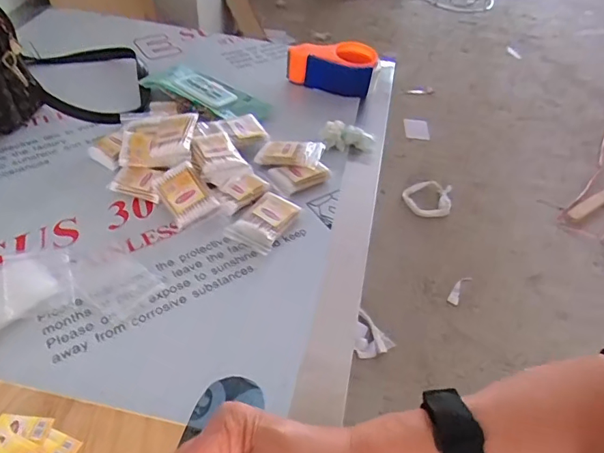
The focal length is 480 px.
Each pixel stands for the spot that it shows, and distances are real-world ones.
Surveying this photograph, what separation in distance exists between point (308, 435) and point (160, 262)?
34.4cm

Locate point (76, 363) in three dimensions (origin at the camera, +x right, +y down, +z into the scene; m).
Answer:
(-0.225, 0.137, 0.483)

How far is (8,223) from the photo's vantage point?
628 millimetres

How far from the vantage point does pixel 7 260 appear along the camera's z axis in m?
0.546

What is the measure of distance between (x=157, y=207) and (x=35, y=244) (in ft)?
0.480

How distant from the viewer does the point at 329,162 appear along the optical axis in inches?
27.92

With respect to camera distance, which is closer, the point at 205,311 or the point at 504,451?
the point at 504,451

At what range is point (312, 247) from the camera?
62.5 cm

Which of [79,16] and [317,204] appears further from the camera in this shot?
[79,16]

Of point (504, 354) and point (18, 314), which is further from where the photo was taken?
point (504, 354)

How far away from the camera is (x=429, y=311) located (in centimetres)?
113.8

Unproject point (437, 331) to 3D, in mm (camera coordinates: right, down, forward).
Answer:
(310, 239, 1102)

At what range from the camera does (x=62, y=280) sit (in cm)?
54.1

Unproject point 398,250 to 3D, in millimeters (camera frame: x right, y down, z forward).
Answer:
(250, 63, 1254)

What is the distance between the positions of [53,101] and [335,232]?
0.440 metres

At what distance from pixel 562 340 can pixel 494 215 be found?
392mm

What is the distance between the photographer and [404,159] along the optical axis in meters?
1.546

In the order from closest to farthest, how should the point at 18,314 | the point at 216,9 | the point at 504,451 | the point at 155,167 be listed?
1. the point at 504,451
2. the point at 18,314
3. the point at 155,167
4. the point at 216,9

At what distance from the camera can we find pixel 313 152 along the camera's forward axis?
0.697 meters

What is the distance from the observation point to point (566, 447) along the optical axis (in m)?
0.272

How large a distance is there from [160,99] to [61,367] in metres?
0.473

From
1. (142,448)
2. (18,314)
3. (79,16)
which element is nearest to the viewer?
(142,448)

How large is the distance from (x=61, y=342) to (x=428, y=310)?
84.8 cm
